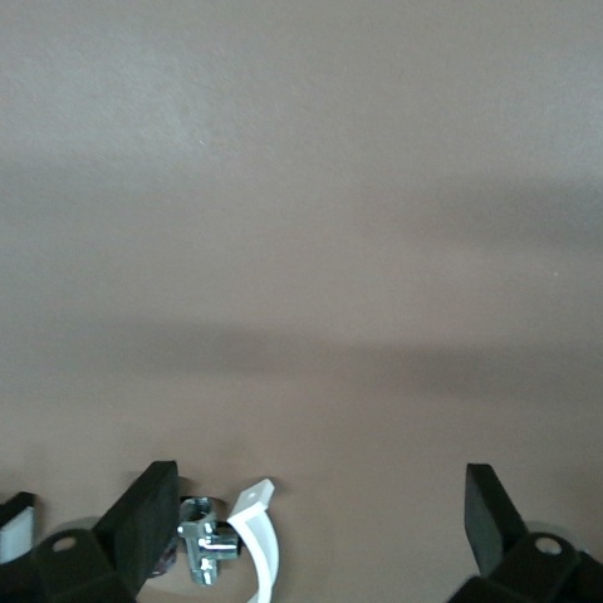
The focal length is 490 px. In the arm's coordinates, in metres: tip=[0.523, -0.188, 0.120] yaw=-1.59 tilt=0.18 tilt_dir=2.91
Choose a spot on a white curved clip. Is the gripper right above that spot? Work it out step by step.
White curved clip: pixel (261, 542)
Spot straight below the gripper: (342, 354)
Gap right in the image: about -0.055 m
Gap up in the image: about -0.123 m
Image right, in the arm's axes = (cos(yaw), sin(yaw)) = (cos(-1.59), sin(-1.59)) = (-0.019, -1.000)
Image up, in the arm's axes = (-sin(yaw), cos(yaw)) = (1.000, -0.019)
Move = gap right * image right + gap up * image up = -0.055 * (-0.019, -1.000) + (-0.123) * (1.000, -0.019) = (-0.122, 0.057) m
Goal = tip + move = (0.523, -0.188) + (-0.122, 0.057) = (0.401, -0.131) m
Distance to move = sqrt((-0.122)^2 + 0.057^2) = 0.135 m
Lined up (within 0.02 m)? 0.135 >= 0.02, so no
